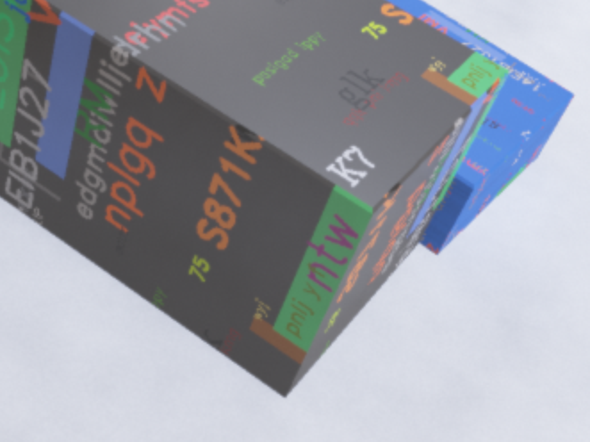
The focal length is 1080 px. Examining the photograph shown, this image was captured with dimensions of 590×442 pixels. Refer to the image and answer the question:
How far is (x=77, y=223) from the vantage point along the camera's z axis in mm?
275

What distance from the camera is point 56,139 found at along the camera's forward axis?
0.866 ft

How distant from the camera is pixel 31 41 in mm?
252

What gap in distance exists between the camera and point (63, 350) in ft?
0.848

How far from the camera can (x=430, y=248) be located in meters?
0.323

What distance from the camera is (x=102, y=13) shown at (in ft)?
0.809

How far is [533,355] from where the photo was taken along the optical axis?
1.002 ft

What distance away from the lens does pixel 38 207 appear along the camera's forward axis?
281 millimetres
